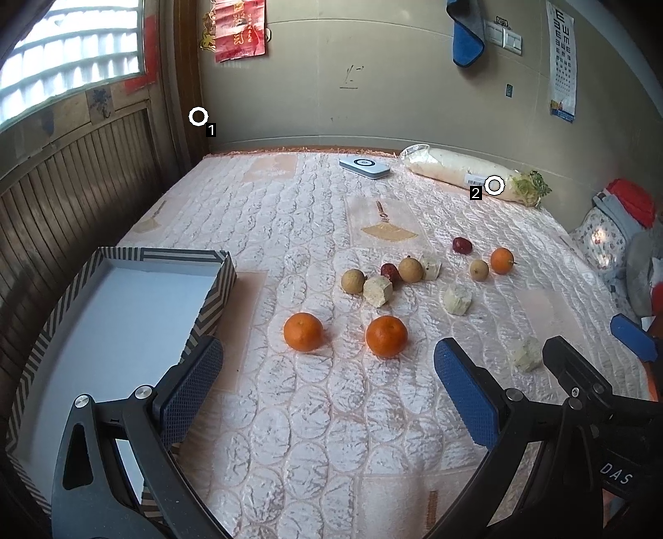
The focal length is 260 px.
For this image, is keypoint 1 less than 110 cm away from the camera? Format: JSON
{"value": true}
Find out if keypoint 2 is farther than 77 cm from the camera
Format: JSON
{"value": false}
